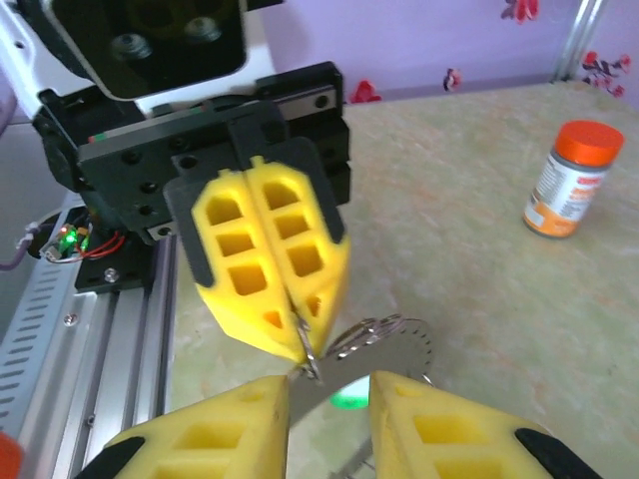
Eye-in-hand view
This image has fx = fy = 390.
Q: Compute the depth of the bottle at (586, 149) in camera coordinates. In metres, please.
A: 0.33 m.
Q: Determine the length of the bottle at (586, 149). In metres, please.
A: 0.12 m.
